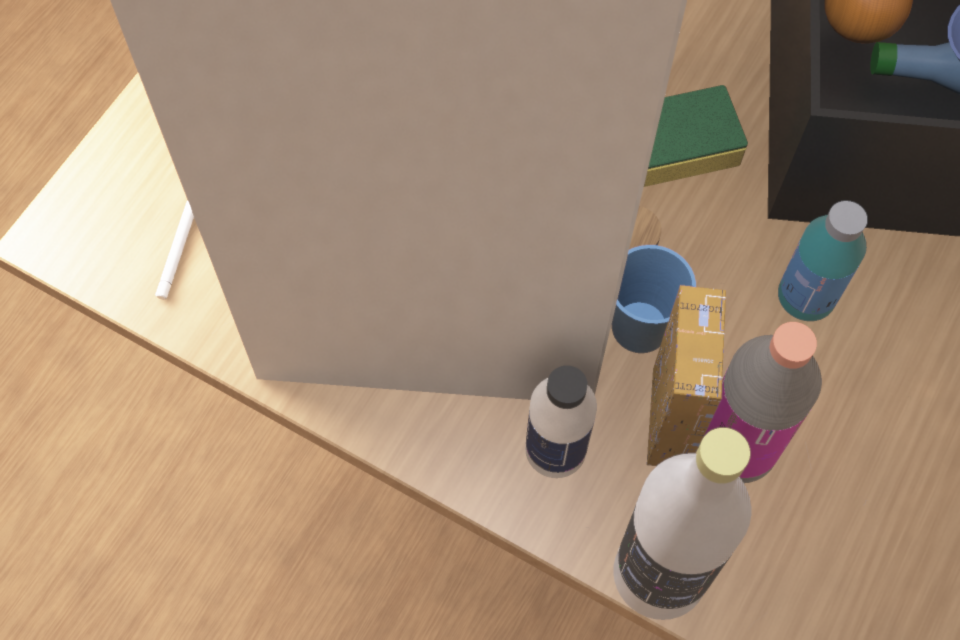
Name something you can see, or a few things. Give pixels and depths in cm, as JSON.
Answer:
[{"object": "box", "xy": [687, 374], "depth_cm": 97.3}]

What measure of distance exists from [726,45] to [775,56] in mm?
57

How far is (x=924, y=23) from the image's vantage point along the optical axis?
1305 millimetres

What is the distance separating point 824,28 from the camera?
1302mm

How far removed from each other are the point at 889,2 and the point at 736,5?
164 mm

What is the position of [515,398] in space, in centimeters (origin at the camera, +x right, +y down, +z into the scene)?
(3.0, 6.7, 114.1)

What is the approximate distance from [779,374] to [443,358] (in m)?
0.273

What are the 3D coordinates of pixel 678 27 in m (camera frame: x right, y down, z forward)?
(0.100, -0.147, 0.672)

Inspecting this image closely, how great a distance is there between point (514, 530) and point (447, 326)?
7.57 inches

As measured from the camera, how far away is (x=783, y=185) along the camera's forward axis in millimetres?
1162

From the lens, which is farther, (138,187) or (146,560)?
(146,560)

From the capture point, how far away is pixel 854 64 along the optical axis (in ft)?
4.213

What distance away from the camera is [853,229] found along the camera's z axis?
1052 mm

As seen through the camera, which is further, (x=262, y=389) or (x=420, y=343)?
(x=262, y=389)

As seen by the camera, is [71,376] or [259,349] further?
[71,376]

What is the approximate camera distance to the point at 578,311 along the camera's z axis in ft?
3.192

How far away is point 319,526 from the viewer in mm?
1711

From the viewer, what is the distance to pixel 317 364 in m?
1.106
